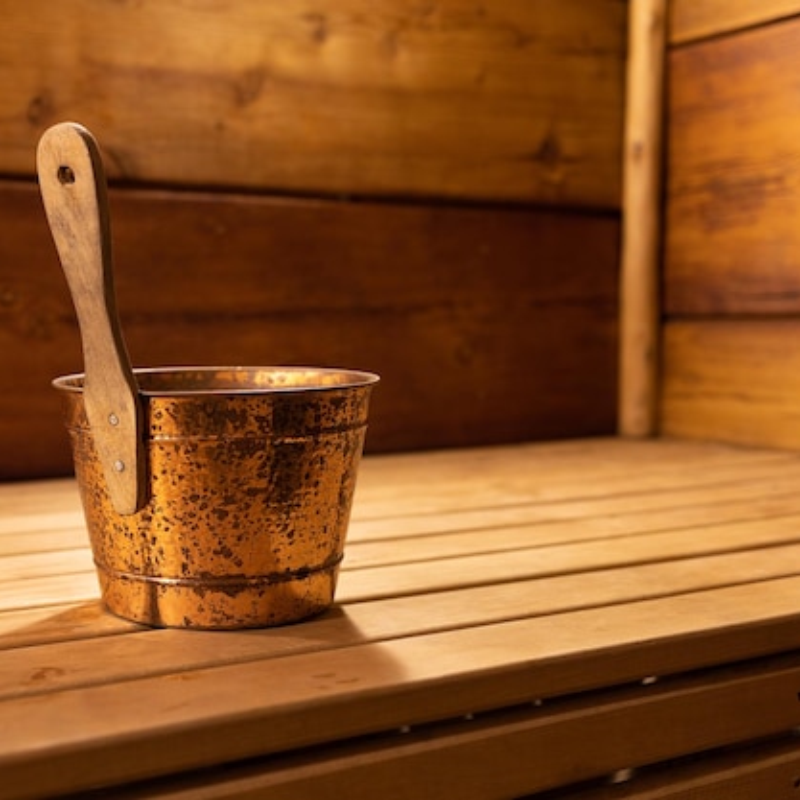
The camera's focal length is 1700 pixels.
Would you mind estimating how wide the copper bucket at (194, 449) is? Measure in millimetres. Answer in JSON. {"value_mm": 199}
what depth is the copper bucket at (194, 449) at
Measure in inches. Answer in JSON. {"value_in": 42.0}
